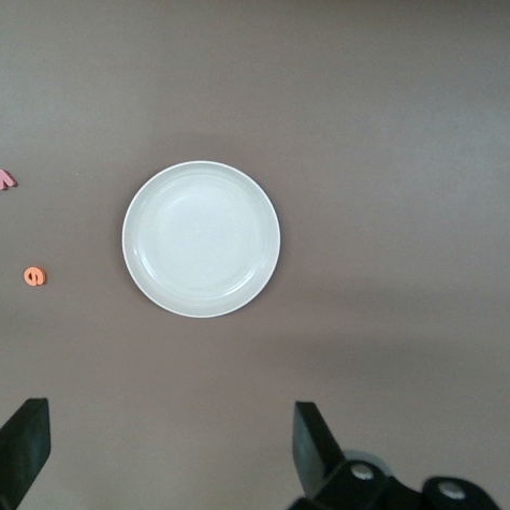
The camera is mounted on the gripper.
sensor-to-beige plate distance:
54.2 cm.
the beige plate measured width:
20.0 cm.
